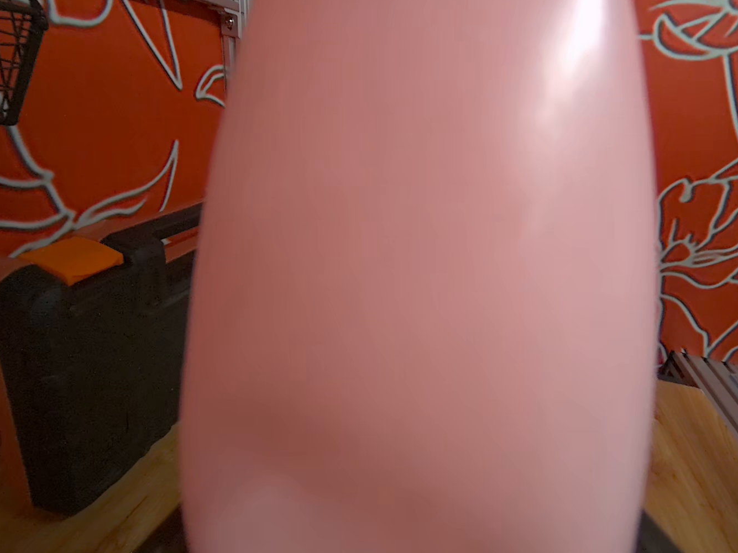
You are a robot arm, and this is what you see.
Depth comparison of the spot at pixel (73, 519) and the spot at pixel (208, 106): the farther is the spot at pixel (208, 106).
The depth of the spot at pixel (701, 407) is 427mm.
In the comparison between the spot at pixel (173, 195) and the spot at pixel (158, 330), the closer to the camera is the spot at pixel (158, 330).
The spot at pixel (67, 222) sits 424mm from the camera.
